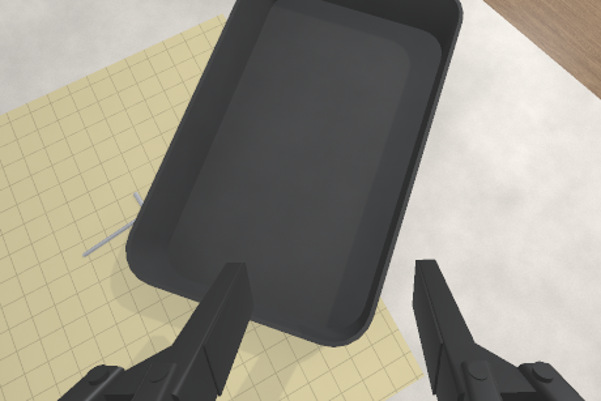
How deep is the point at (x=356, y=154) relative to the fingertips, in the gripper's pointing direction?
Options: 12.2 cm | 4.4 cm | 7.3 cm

12.2 cm

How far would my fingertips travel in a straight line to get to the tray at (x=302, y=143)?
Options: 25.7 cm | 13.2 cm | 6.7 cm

13.2 cm

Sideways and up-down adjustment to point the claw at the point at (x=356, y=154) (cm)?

Right by 1.1 cm, up by 1.4 cm

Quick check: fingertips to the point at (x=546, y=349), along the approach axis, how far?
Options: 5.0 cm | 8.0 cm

5.0 cm

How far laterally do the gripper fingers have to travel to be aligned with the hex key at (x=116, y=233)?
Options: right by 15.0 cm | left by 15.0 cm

left by 15.0 cm

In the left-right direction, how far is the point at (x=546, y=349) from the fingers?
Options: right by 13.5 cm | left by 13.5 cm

right by 13.5 cm

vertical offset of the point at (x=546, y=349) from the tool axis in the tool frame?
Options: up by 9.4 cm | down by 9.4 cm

down by 9.4 cm

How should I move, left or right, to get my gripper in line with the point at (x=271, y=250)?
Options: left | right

left

